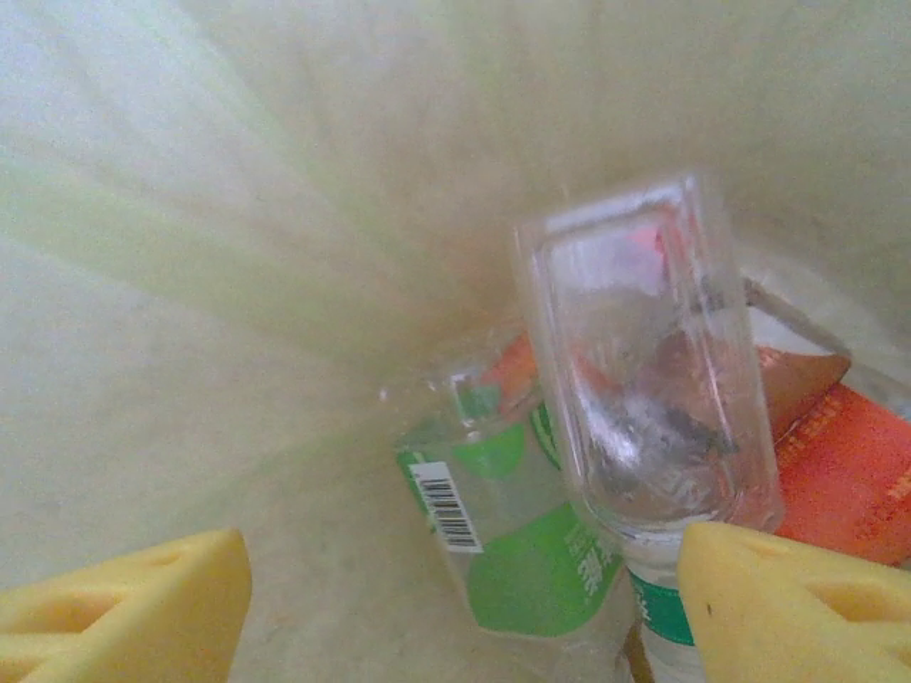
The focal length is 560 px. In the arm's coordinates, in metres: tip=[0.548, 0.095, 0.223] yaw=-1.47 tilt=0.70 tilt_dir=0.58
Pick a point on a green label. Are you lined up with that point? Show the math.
Green label: pixel (498, 534)
Spot straight below the gripper: (565, 496)
Gap right in the picture ≈ -0.021 m
Gap up in the picture ≈ -0.011 m
Picture right, in the arm's axes = (cos(yaw), sin(yaw)) = (cos(-1.47), sin(-1.47)) = (0.101, -0.995)
Picture up, in the arm's axes = (-sin(yaw), cos(yaw)) = (0.995, 0.101)
Move = gap right × picture right + gap up × picture up = -0.021 × (0.101, -0.995) + (-0.011) × (0.995, 0.101) = (-0.013, 0.020) m
Goal = tip + move = (0.548, 0.095) + (-0.013, 0.020) = (0.535, 0.115) m
Length of the move = √((-0.013)² + 0.020²) = 0.024 m
Lined up (within 0.02 m)? 0.024 ≥ 0.02, so no
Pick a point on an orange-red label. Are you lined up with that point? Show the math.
Orange-red label: pixel (840, 463)
Spot straight below the gripper: (565, 496)
Gap right in the picture ≈ 0.086 m
Gap up in the picture ≈ 0.008 m
Picture right, in the arm's axes = (cos(yaw), sin(yaw)) = (cos(-1.47), sin(-1.47)) = (0.101, -0.995)
Picture up, in the arm's axes = (-sin(yaw), cos(yaw)) = (0.995, 0.101)
Move = gap right × picture right + gap up × picture up = 0.086 × (0.101, -0.995) + 0.008 × (0.995, 0.101) = (0.017, -0.085) m
Goal = tip + move = (0.548, 0.095) + (0.017, -0.085) = (0.565, 0.010) m
Length of the move = √(0.017² + (-0.085)²) = 0.087 m
Lined up (within 0.02 m)? 0.087 ≥ 0.02, so no
